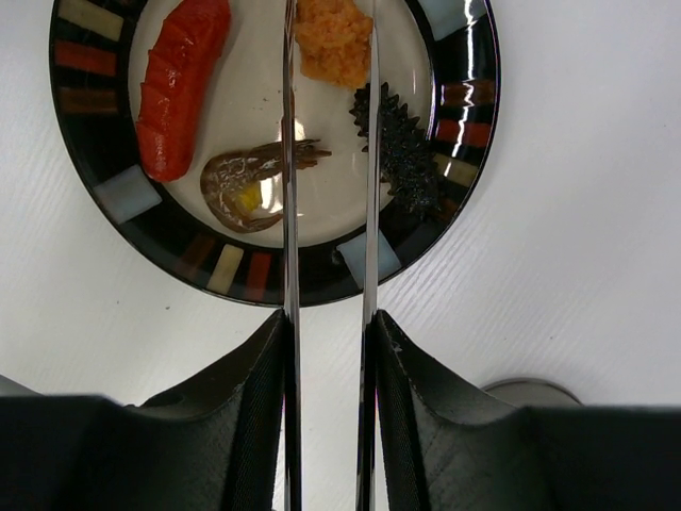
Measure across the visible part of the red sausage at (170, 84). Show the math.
Actual size ≈ 2.8 cm
Edge pixels: (145, 77), (204, 94)
Size in pixels = √((204 − 145)² + (94 − 77)²) = 61 px
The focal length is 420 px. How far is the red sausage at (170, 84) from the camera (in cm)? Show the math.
Distance = focal length × actual size ÷ size in pixels = 420 × 2.8 ÷ 61 = 19.3 cm
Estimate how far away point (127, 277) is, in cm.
26.0
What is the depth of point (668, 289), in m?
0.264
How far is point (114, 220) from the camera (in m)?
0.223
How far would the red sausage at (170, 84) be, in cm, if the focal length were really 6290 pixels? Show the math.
Distance = focal length × actual size ÷ size in pixels = 6290 × 2.8 ÷ 61 = 288.7 cm
